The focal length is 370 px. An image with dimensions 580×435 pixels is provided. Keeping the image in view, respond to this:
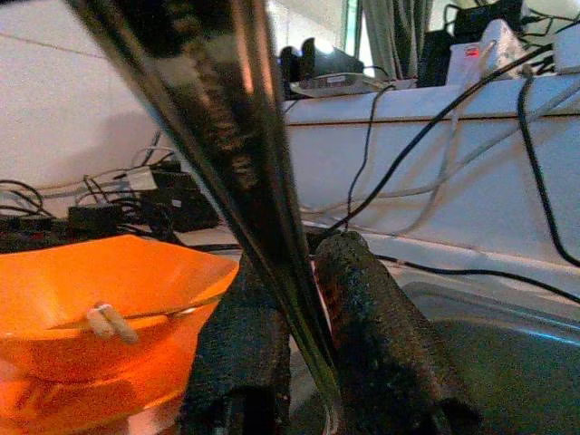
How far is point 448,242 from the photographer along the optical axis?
17.91 inches

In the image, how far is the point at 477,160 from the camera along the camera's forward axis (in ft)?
1.34

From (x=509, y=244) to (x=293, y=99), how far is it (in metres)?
0.38

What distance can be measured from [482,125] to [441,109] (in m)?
0.05

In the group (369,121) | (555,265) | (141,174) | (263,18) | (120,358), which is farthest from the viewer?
(141,174)

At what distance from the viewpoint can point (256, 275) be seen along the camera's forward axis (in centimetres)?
7.5

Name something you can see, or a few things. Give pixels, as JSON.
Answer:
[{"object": "metal utensil", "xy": [226, 135]}]

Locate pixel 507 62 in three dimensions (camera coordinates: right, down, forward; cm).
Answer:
(25.0, -16.7, 40.3)

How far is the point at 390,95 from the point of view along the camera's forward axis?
0.47m

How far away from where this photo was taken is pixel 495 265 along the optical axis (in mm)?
414

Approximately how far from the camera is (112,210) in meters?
0.52

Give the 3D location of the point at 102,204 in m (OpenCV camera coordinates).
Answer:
(-0.268, -0.011, 0.533)

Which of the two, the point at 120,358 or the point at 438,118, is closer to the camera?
the point at 120,358

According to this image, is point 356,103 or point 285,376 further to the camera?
point 356,103

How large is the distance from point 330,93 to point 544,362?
0.40m

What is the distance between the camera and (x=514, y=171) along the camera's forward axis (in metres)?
0.39

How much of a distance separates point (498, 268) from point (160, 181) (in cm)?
55.6

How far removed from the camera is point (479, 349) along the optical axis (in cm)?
33.4
